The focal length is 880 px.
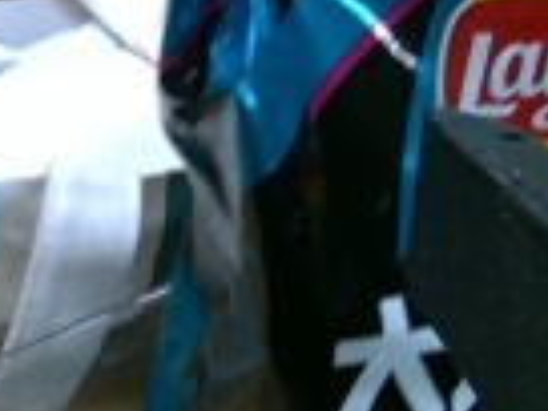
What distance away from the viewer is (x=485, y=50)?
0.494 feet

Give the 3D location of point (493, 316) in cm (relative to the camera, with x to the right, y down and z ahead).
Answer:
(2.0, 1.0, 9.2)

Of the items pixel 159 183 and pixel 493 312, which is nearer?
pixel 493 312

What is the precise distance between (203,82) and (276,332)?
0.042 metres

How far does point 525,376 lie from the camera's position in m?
0.088

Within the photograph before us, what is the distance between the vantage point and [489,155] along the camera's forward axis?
0.094 metres

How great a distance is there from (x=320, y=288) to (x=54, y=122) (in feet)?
0.732

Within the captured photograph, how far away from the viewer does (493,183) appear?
9.0 cm

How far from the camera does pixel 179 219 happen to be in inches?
8.76

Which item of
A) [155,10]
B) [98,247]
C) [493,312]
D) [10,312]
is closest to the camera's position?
[493,312]

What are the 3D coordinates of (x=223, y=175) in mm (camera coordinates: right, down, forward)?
(-8, -5, 144)

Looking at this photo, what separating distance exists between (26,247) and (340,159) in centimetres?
10.1

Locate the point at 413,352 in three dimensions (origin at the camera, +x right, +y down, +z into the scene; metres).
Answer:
(0.021, 0.023, 0.148)

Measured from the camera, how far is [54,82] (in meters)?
0.363

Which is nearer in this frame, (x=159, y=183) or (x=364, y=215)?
(x=364, y=215)

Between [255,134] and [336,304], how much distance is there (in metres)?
0.030

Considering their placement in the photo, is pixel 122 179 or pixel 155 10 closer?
pixel 122 179

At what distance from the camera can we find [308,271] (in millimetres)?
143

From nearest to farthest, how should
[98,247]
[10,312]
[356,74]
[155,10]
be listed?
1. [356,74]
2. [98,247]
3. [10,312]
4. [155,10]

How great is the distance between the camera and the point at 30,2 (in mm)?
384

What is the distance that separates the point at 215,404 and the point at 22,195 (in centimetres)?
7.2

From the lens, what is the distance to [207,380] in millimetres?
170
